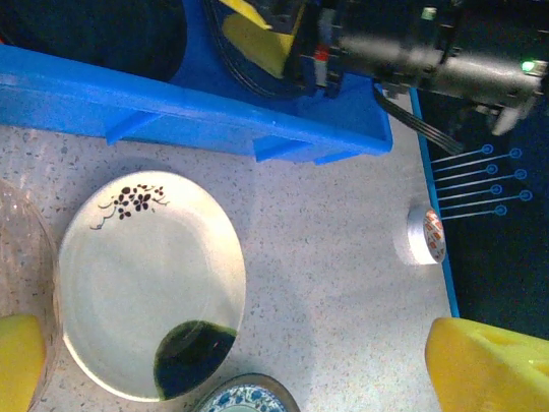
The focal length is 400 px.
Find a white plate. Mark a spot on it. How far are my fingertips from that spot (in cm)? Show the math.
Where the fingertips would meet: pixel (233, 338), depth: about 9.3 cm
White plate: pixel (151, 259), depth: about 28.2 cm
Ahead = object depth - fingertip depth = 28.2 - 9.3 = 18.9 cm
Right of the fingertips: about -5.5 cm
Down from the fingertips: about 1.3 cm
Straight-line distance = sqrt(ahead^2 + right^2 + down^2) = sqrt(18.9^2 + (-5.5)^2 + 1.3^2) = 19.7 cm
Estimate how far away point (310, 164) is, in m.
0.452
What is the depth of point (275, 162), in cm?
40.6
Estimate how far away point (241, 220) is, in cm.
35.5
